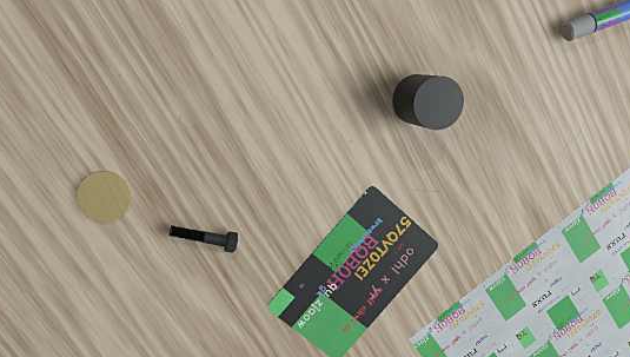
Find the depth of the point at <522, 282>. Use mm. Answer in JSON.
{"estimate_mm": 361}

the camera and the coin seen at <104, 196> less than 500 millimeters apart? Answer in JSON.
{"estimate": true}

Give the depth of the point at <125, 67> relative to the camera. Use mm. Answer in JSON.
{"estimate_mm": 286}

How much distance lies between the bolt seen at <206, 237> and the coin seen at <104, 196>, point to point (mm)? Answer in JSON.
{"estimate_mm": 53}

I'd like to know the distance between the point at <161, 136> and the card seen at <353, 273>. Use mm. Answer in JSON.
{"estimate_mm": 124}

